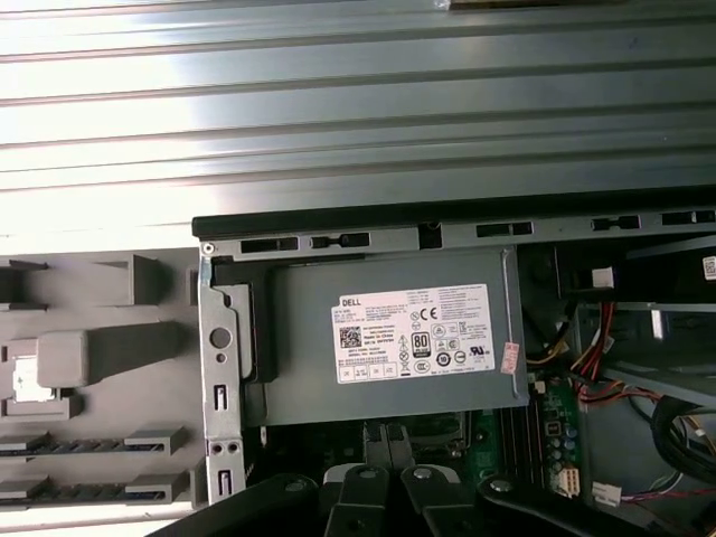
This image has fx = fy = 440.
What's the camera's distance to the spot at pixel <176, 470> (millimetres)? 359mm.
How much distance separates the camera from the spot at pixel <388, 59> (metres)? 0.389m.
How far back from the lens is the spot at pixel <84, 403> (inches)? 14.2in.
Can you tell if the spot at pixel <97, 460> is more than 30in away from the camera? No.
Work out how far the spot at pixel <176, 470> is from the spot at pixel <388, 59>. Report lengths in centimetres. 39.3cm.
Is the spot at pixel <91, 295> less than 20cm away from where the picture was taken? No.
